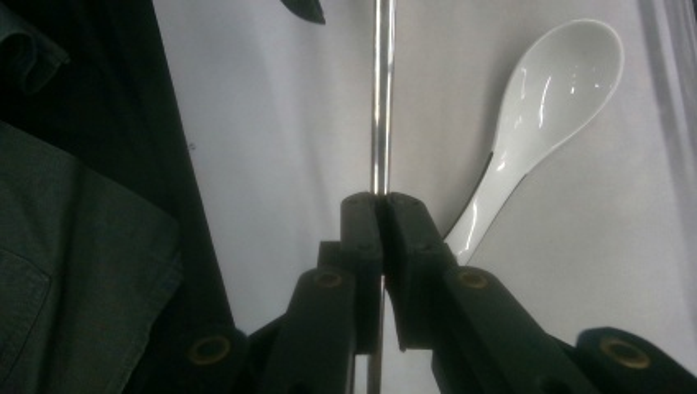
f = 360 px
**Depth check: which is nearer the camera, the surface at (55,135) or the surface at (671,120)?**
The surface at (671,120)

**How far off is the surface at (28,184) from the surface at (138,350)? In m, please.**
0.108 m

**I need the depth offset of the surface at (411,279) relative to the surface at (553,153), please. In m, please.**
-0.100 m

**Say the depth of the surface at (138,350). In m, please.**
0.206 m

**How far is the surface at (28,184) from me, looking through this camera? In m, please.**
0.187 m

